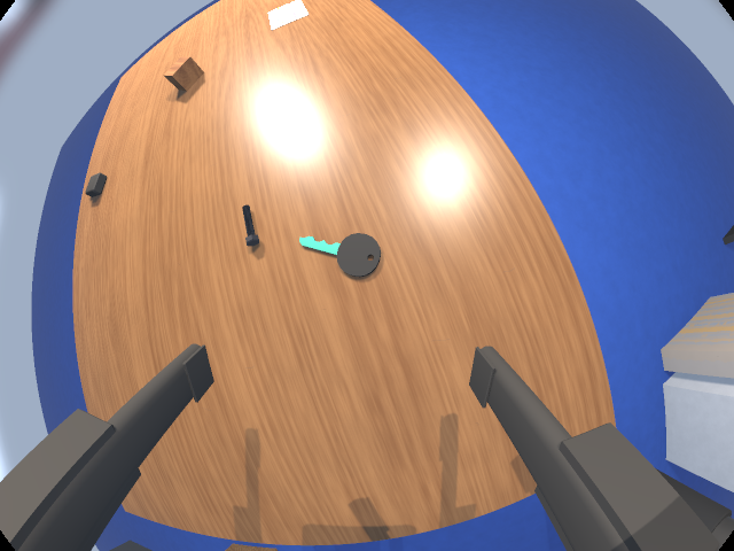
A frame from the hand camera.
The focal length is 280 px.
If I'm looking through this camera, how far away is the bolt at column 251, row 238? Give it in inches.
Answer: ~7.0 in
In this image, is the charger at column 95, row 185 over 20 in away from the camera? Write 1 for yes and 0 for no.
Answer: 0
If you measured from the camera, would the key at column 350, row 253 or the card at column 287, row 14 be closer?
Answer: the key
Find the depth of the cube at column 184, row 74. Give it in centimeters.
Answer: ~23.7 cm
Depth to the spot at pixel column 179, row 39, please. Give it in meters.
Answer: ~0.331 m
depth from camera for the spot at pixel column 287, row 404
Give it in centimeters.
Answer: ~16.3 cm
